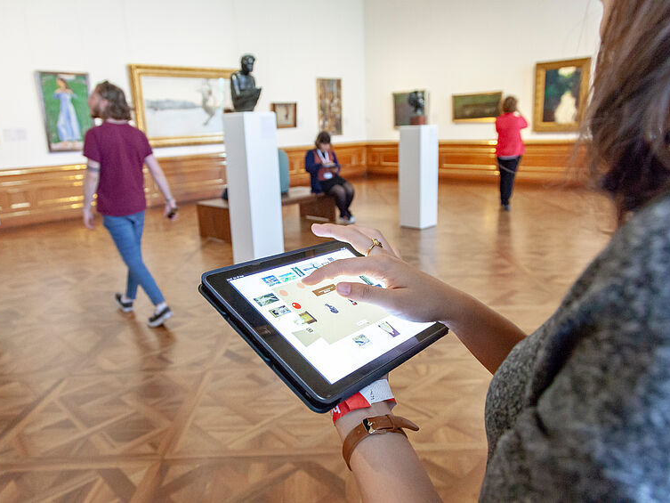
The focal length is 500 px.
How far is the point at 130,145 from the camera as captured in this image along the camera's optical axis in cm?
374

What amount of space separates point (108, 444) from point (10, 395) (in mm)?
992

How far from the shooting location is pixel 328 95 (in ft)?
43.5

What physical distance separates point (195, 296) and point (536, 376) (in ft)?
14.6

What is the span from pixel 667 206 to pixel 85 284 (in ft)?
18.1

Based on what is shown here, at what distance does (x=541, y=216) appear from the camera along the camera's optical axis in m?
7.94

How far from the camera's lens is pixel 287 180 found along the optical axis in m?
7.70

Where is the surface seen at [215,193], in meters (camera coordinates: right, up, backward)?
(-2.70, 1.31, -11.20)

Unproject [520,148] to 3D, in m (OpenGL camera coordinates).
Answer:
(3.06, 1.70, -8.28)

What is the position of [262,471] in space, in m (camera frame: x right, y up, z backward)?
(-0.33, -1.00, -2.25)

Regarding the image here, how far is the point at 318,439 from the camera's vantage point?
247cm

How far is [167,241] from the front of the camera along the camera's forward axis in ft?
22.7

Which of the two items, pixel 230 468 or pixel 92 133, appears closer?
pixel 230 468

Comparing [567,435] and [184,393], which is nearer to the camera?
[567,435]

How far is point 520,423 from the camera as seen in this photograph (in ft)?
1.56

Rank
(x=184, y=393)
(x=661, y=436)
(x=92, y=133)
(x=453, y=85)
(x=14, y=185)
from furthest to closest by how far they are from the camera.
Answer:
(x=453, y=85) → (x=14, y=185) → (x=92, y=133) → (x=184, y=393) → (x=661, y=436)

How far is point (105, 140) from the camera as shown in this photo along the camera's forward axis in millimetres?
3609

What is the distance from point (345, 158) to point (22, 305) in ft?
34.9

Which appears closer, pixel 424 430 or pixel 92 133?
pixel 424 430

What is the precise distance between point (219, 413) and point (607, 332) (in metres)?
2.61

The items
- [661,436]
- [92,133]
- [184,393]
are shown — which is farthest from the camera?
[92,133]

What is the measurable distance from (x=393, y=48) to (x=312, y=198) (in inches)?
309

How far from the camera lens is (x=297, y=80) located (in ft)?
40.6
